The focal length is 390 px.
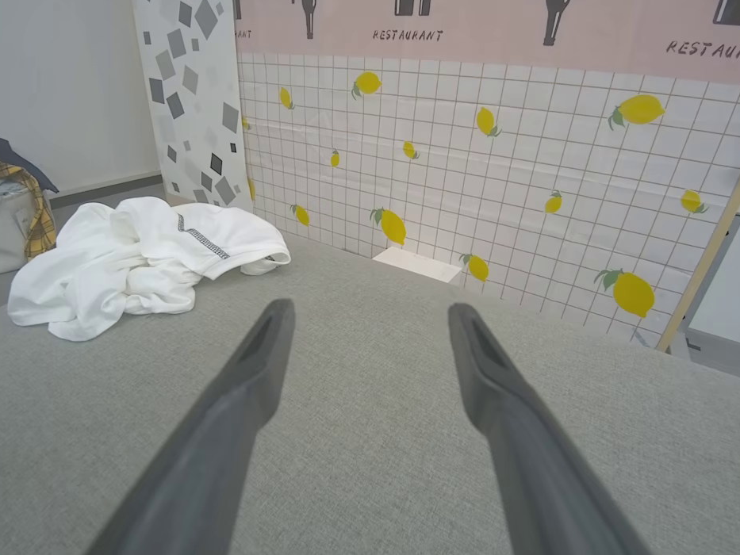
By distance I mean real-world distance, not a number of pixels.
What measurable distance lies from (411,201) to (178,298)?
2.387ft

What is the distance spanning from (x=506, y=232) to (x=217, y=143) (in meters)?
0.993

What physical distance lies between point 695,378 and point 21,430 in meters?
0.578

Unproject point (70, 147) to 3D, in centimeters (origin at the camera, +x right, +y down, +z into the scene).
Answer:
(-126.9, -55.3, 158.7)

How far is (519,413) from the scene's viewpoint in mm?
76

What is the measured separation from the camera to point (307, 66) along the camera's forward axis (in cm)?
102.1

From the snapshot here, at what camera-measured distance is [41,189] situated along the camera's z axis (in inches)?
45.55

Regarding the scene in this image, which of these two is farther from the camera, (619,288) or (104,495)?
(619,288)

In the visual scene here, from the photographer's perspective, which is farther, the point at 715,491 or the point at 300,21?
the point at 300,21

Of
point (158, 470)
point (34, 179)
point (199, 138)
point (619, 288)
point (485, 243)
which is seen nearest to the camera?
point (158, 470)

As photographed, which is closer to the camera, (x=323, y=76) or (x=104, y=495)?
(x=104, y=495)

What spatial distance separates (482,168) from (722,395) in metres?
0.650

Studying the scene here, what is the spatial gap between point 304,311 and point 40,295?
0.265 meters

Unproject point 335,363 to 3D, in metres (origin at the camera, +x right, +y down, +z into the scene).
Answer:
(-0.030, 0.076, 0.343)

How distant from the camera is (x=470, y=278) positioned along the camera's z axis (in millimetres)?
1010

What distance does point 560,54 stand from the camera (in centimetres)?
73.2

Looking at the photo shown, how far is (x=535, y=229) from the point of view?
88.2cm

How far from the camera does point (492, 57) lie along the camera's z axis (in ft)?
2.598

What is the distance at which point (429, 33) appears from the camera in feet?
2.738

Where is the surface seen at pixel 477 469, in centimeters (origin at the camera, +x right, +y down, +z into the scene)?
(7.2, 12.9, 26.2)

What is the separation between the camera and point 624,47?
0.680 metres

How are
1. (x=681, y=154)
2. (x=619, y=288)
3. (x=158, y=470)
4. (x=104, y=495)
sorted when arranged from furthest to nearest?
(x=619, y=288)
(x=681, y=154)
(x=104, y=495)
(x=158, y=470)

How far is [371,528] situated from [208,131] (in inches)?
54.54
